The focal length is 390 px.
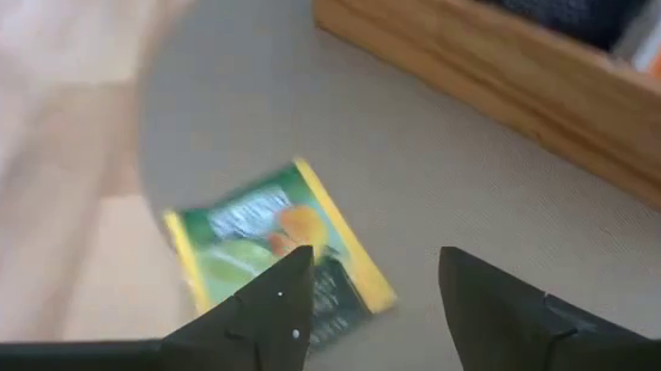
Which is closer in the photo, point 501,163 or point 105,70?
point 501,163

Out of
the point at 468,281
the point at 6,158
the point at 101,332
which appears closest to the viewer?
the point at 468,281

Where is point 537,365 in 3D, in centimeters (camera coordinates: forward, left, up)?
(6.2, -3.4, -3.0)

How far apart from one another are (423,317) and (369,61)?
143mm

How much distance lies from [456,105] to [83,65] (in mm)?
208

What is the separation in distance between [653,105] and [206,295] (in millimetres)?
185

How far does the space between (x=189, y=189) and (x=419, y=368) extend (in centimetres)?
12.0

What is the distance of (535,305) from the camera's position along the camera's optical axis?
0.069 m

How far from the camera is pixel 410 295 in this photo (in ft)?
0.475

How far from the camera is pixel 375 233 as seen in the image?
0.159 meters

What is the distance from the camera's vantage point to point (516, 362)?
2.66 inches

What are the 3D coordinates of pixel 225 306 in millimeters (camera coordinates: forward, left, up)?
(69, 18, -21)

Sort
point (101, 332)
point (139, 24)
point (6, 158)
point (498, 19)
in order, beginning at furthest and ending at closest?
point (139, 24) > point (6, 158) > point (498, 19) > point (101, 332)

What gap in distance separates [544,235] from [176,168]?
164 millimetres

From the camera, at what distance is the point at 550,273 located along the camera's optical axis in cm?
14.7

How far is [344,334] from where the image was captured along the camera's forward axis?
0.451 feet

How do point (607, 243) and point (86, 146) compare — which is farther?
point (86, 146)

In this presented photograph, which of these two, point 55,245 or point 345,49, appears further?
point 345,49

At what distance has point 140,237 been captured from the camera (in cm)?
16.3

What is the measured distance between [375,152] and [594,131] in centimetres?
9.6

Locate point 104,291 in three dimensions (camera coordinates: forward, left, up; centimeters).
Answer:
(15.0, 8.6, -4.1)

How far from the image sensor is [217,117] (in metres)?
0.199

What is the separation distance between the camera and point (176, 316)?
0.472 ft
